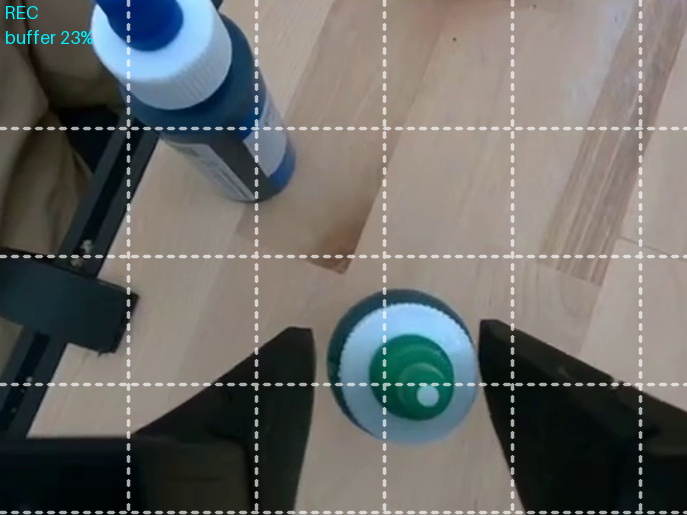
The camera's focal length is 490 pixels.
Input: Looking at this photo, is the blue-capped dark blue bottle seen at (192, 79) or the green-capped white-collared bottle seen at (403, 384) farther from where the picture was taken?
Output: The blue-capped dark blue bottle
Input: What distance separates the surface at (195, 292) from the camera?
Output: Approx. 19.4 cm
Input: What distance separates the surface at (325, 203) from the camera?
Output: Approx. 19.6 cm
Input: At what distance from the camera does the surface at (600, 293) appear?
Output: Approx. 18.6 cm
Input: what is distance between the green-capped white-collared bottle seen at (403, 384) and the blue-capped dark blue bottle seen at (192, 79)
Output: Approx. 7.9 cm
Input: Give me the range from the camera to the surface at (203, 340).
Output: Approx. 19.1 cm
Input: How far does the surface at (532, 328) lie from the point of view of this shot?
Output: Approx. 18.6 cm
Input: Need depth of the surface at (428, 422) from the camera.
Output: Approx. 9.1 cm
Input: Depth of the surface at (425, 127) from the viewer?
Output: Approx. 19.7 cm
